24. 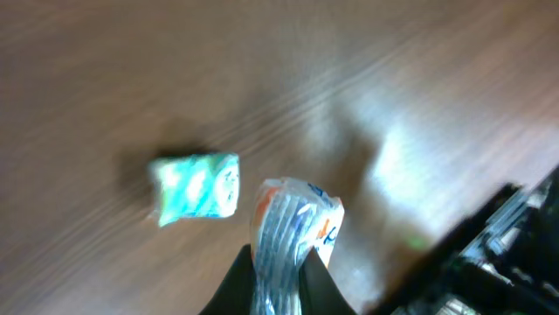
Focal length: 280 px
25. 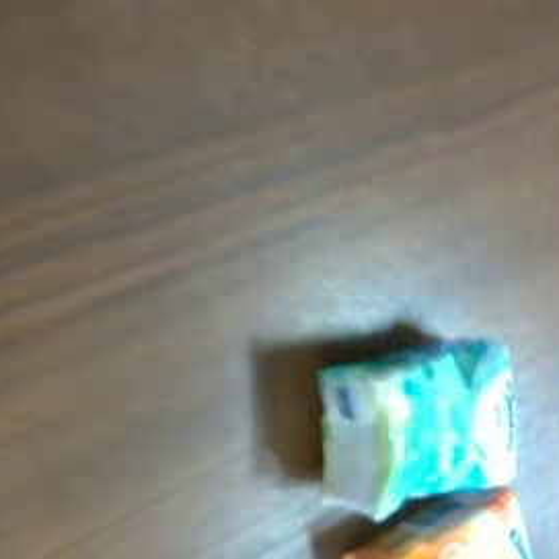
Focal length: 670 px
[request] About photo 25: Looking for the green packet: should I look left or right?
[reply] right
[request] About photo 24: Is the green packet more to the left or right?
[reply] left
